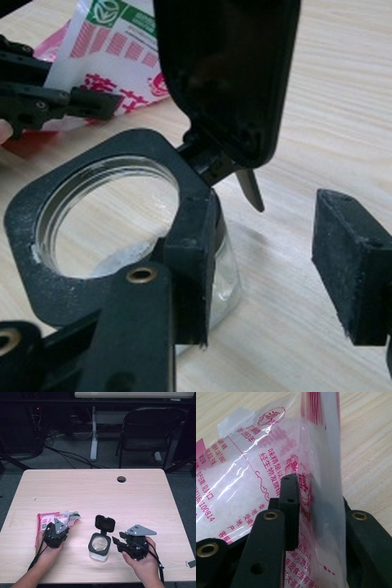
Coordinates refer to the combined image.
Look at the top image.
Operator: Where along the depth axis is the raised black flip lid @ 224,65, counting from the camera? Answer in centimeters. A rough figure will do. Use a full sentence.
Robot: Relative to the camera, the raised black flip lid @ 224,65 sits at a depth of 12 cm.
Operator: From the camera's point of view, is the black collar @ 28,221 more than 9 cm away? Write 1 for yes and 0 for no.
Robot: 1
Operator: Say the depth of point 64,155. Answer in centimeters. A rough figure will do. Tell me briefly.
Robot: The camera is separated from point 64,155 by 29 cm.
